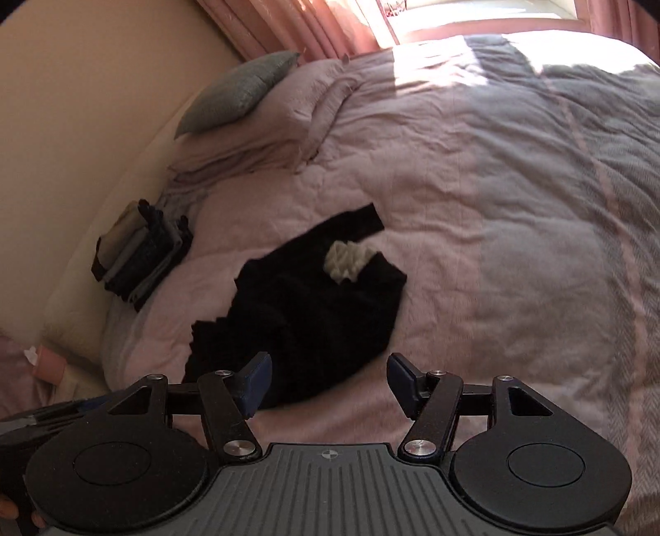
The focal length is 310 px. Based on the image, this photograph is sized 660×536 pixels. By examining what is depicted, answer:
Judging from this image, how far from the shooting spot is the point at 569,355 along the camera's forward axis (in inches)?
11.34

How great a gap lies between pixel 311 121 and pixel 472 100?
45.6 centimetres

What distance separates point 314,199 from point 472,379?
515mm

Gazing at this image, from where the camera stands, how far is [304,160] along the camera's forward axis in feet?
2.66

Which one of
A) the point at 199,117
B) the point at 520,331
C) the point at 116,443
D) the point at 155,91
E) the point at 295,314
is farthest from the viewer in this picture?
the point at 155,91

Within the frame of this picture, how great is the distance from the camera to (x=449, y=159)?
55.6 centimetres

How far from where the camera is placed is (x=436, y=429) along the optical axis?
0.209 ft

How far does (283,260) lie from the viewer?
607 mm

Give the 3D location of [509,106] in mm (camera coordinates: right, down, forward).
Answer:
(418, -422, 545)

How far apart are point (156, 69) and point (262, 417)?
5.413ft

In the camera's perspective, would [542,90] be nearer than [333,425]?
No

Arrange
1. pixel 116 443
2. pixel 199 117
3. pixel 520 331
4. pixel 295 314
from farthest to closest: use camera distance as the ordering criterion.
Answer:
pixel 199 117 → pixel 295 314 → pixel 520 331 → pixel 116 443

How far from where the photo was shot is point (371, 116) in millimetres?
754

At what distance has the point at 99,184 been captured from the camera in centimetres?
99.3

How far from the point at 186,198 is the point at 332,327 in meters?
0.91

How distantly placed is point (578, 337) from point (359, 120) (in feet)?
2.48

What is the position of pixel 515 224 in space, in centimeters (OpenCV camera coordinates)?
(29.2, -9.7, 41.9)

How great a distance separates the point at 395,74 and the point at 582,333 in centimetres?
95.9

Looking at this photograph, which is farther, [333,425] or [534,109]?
[534,109]

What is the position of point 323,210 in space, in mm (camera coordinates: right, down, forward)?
(-19, -159, 648)

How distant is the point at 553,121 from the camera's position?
469 mm

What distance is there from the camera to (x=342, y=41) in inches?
51.48
